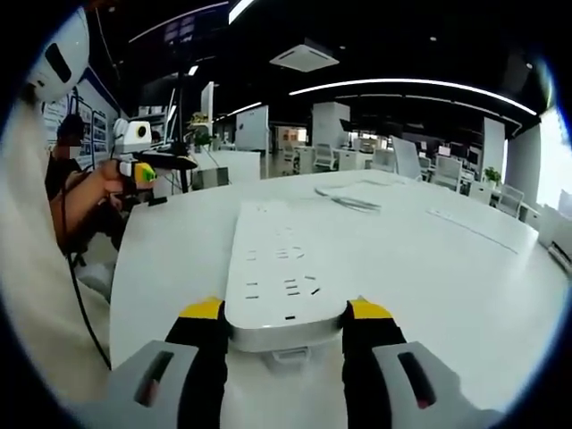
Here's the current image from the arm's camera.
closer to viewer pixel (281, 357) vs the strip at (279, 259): pixel (281, 357)
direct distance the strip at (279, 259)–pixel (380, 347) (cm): 9.6
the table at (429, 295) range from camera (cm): 13.6
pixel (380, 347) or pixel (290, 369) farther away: pixel (290, 369)
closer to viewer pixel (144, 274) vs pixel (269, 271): pixel (269, 271)
